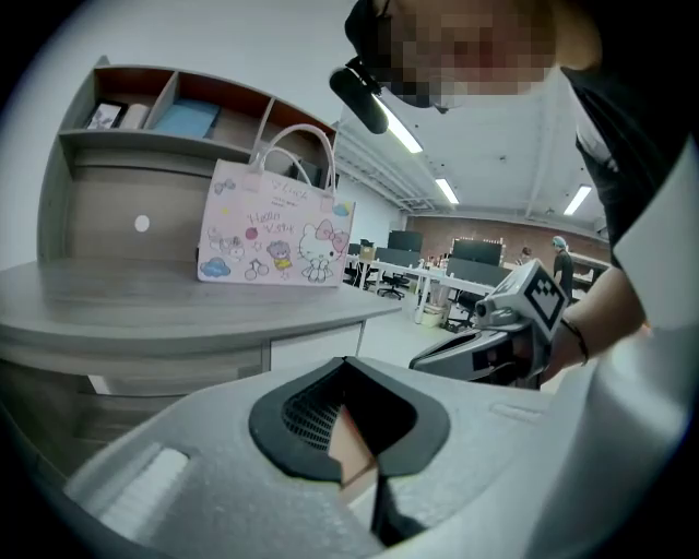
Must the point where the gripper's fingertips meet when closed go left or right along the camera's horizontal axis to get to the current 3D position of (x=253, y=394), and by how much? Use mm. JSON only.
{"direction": "left", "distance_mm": 52}

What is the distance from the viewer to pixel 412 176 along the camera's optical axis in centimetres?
332.7

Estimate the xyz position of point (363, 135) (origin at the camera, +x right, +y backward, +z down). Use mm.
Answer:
(275, -2298, -2474)

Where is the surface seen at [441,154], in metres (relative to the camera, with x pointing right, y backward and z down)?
(1.706, -2.307, -2.259)

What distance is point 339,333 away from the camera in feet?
1.046

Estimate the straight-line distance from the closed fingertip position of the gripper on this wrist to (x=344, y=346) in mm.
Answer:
249

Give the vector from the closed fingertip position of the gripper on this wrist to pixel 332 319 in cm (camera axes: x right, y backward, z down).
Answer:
(-3.1, -14.8, 1.1)

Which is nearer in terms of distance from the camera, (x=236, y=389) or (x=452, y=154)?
(x=236, y=389)

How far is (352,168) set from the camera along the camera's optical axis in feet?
10.960

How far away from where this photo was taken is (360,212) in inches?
157.27

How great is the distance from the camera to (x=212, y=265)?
0.884ft

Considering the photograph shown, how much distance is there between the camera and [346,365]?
99 millimetres

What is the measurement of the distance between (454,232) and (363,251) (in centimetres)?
320.1

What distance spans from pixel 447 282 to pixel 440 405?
2326 millimetres

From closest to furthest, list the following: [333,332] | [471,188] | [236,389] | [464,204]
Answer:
[236,389], [333,332], [471,188], [464,204]

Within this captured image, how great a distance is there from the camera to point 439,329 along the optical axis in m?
2.102

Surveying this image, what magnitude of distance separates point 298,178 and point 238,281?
0.381m

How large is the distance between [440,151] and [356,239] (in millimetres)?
2667

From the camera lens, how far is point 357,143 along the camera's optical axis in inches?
95.88

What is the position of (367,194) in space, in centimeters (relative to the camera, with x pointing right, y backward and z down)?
(52.8, -398.0, -219.9)

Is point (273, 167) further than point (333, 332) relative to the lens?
Yes

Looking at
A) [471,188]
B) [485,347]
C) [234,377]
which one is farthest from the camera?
[471,188]

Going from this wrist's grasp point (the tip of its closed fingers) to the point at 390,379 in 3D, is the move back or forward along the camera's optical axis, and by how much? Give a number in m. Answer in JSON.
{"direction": "back", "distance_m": 0.032}

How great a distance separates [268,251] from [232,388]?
12.32 inches

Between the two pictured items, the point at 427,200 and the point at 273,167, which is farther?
the point at 427,200

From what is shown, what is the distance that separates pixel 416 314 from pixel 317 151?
227.0 centimetres

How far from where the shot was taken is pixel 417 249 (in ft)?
7.724
